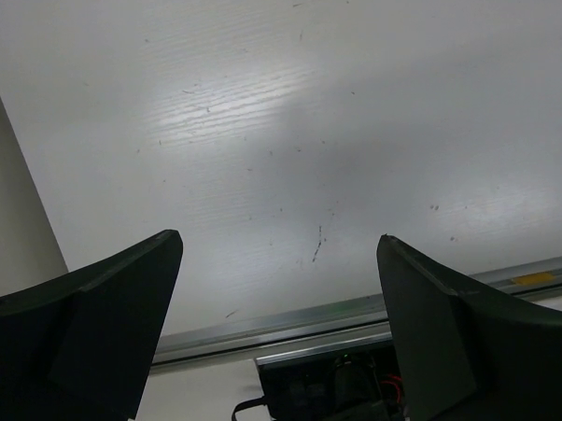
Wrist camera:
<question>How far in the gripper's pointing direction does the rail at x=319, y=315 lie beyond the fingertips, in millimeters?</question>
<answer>76 mm in the pointing direction.</answer>
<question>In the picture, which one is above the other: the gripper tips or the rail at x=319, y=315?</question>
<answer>The gripper tips appear above the rail at x=319, y=315 in the picture.</answer>
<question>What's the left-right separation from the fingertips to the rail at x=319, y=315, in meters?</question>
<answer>Something like 0.036 m to the right.</answer>
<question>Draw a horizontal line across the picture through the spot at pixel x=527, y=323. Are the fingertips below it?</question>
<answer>No.</answer>
